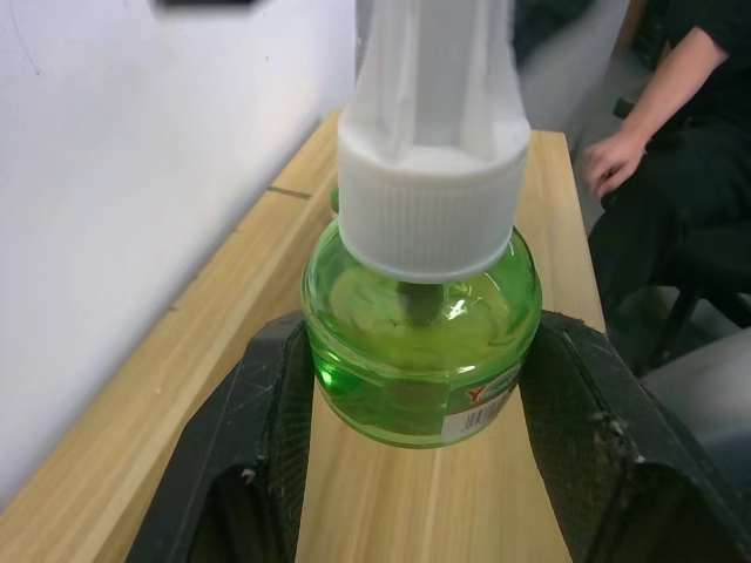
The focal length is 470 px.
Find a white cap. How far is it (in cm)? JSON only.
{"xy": [434, 128], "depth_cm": 5.6}
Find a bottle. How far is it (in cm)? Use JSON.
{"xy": [424, 298], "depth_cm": 6.9}
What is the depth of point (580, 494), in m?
0.066
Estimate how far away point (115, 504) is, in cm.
21.0
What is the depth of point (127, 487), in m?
0.216
